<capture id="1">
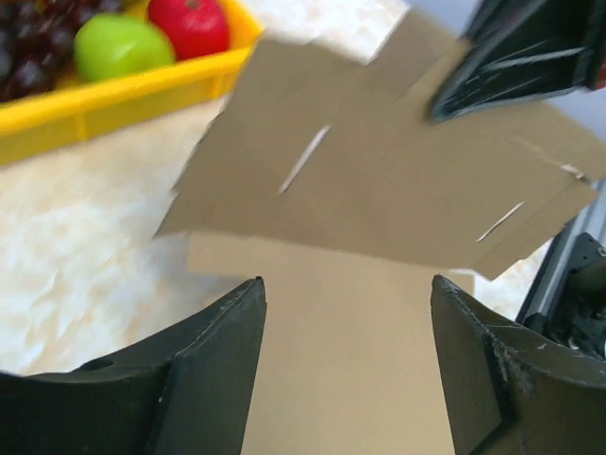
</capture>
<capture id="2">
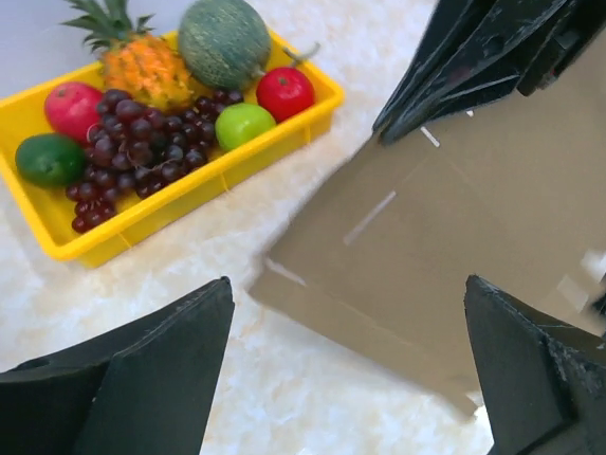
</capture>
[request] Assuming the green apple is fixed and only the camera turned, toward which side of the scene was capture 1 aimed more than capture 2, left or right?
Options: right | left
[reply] right
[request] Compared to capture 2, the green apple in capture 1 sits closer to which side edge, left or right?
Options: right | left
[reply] left
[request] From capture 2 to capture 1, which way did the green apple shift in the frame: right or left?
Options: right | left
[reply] left
